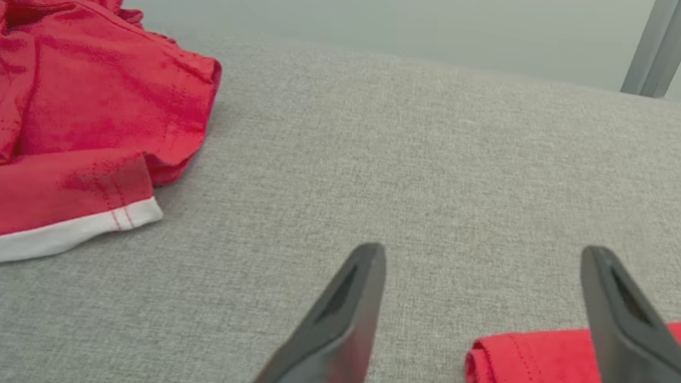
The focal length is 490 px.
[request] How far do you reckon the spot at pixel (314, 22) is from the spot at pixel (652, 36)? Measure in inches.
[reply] 18.4 in
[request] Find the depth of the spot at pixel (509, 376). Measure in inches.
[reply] 6.2 in
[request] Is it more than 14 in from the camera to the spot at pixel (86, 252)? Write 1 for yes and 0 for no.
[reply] 0
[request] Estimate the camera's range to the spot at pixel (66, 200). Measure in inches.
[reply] 8.7 in
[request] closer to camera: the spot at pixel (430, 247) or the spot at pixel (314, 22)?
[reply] the spot at pixel (430, 247)
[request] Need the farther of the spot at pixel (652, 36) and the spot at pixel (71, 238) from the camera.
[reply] the spot at pixel (652, 36)
